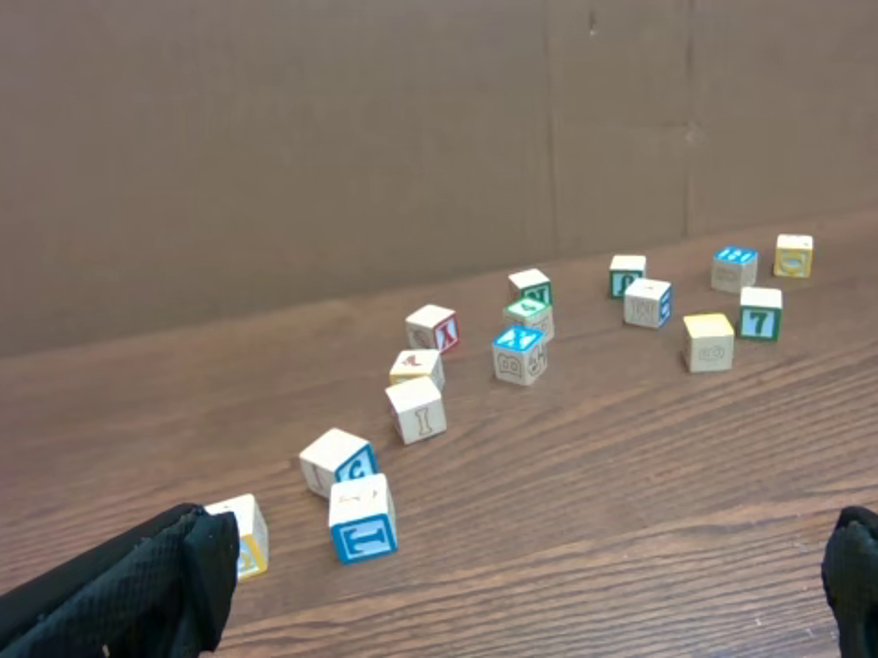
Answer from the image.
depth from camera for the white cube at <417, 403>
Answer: About 384 mm
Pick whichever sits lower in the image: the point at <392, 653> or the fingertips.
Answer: The point at <392, 653>
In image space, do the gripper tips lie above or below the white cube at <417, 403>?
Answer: Below
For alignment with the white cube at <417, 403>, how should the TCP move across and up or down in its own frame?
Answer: 57 mm to the left, then 139 mm down
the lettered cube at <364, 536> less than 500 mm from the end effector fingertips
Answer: Yep
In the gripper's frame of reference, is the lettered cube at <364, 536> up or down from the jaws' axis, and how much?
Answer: 157 mm down
